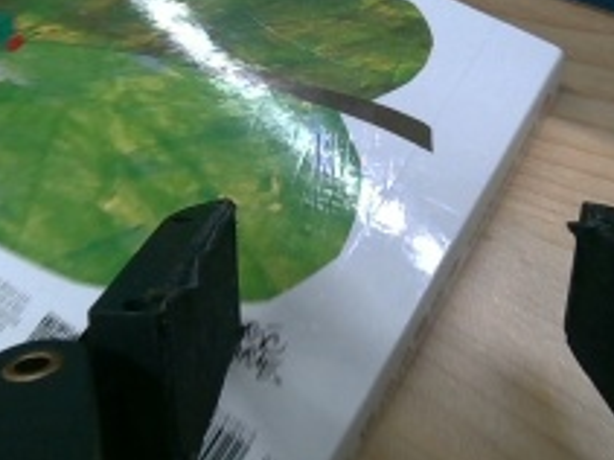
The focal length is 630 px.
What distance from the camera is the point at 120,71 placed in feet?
0.421

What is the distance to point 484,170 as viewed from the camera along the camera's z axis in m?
0.111

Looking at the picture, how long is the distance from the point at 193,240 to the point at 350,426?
3.7cm

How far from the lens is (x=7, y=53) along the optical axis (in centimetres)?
13.3

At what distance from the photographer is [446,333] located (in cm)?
12.6

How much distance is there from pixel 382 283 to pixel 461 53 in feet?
0.177

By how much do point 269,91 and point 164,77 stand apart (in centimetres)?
2.1

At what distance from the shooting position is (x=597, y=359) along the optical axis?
3.20 inches

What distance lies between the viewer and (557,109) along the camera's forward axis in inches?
5.84

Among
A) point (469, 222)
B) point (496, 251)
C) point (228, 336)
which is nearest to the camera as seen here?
point (228, 336)

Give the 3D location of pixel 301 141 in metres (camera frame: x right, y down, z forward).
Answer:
(-0.001, -0.016, 0.116)

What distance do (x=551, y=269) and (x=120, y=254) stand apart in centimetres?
8.5

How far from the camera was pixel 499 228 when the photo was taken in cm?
13.6

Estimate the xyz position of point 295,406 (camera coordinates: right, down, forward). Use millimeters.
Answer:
(-2, 26, 95)

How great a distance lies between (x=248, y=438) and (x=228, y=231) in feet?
0.100

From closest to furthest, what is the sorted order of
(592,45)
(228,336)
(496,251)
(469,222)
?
(228,336)
(469,222)
(496,251)
(592,45)

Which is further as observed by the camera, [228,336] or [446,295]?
[446,295]

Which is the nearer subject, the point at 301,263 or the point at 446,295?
the point at 301,263

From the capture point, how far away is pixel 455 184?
0.109 metres

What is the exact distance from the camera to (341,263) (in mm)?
103

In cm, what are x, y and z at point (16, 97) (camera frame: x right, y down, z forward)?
(-5.6, -2.6, 12.6)

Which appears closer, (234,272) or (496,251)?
(234,272)

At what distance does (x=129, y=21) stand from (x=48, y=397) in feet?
0.316
